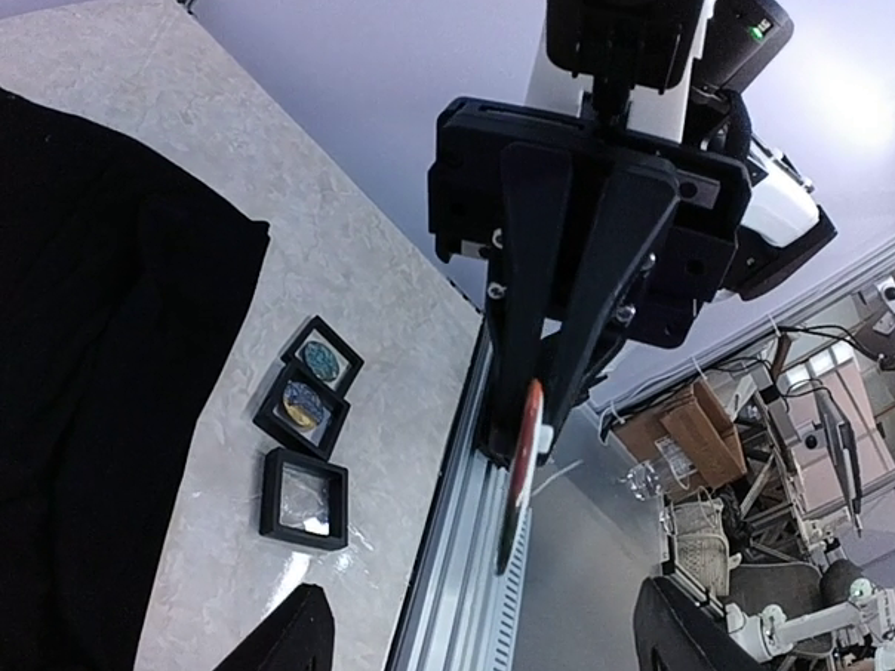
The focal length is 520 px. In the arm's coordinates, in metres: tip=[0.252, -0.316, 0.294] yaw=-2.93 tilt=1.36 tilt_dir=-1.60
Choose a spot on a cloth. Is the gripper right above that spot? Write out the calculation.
Cloth: pixel (129, 265)
Spot straight below the gripper: (134, 662)
Error right in the picture ≈ -0.119 m
Error up in the picture ≈ 0.260 m
Picture right, in the arm's axes = (cos(yaw), sin(yaw)) = (cos(-2.93), sin(-2.93)) = (-0.978, -0.210)
Picture up, in the arm's axes = (-sin(yaw), cos(yaw)) = (0.210, -0.978)
Move = error right * picture right + error up * picture up = -0.119 * (-0.978, -0.210) + 0.260 * (0.210, -0.978) = (0.171, -0.229) m
Goal = tip + move = (0.252, -0.316) + (0.171, -0.229) = (0.423, -0.545) m
Distance to move = sqrt(0.171^2 + (-0.229)^2) = 0.286 m
Lined up (within 0.02 m)? 0.286 >= 0.02, so no
